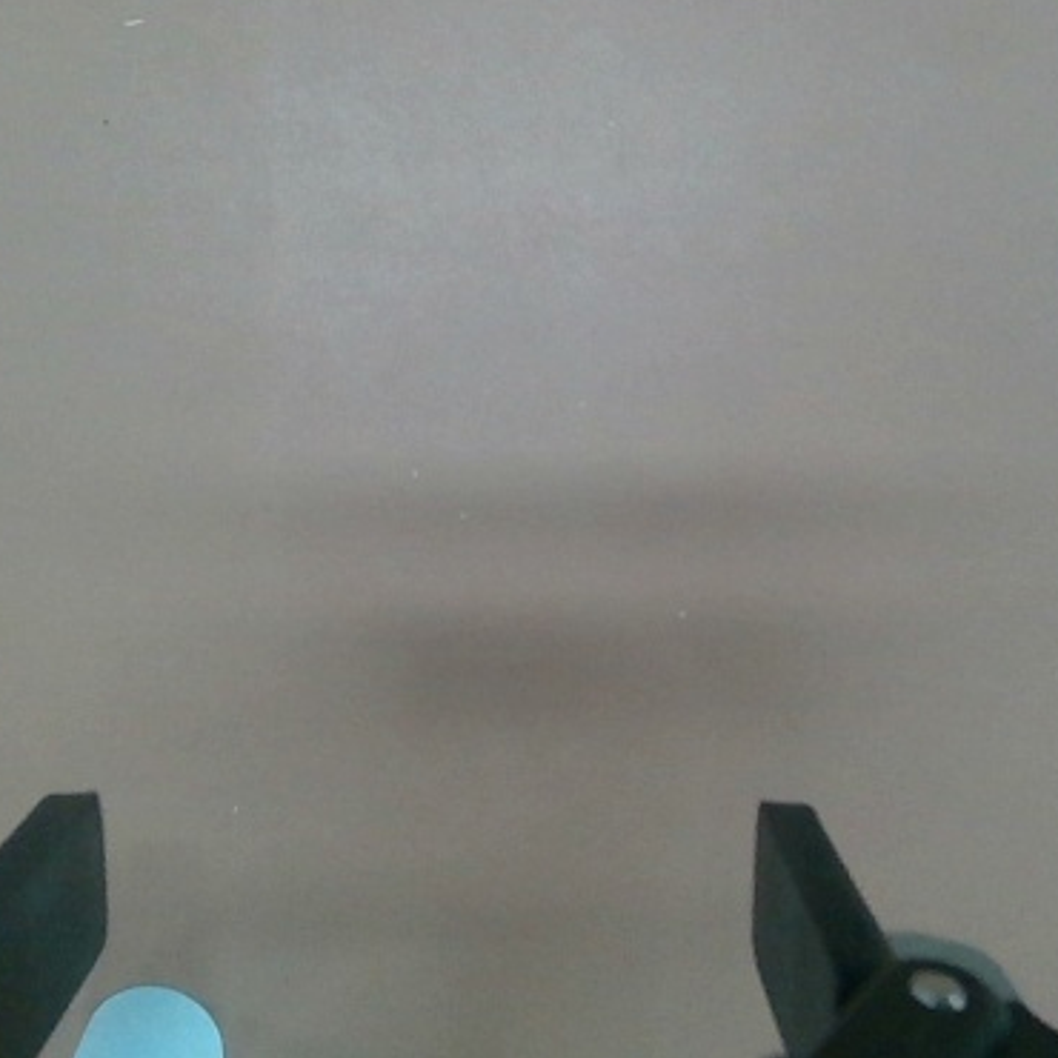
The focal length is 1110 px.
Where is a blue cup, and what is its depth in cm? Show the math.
Location: (141, 1053)
Edges: (78, 1045), (224, 1045)
Span in the image = 224 - 78 = 146 px
Physical span: about 7.4 cm
Distance from the camera = focal length * physical span / span in the image = 1110 * 7.4 / 146 = 56.3 cm
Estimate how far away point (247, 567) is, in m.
0.569
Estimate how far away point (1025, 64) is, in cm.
53.8
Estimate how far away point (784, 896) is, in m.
0.130
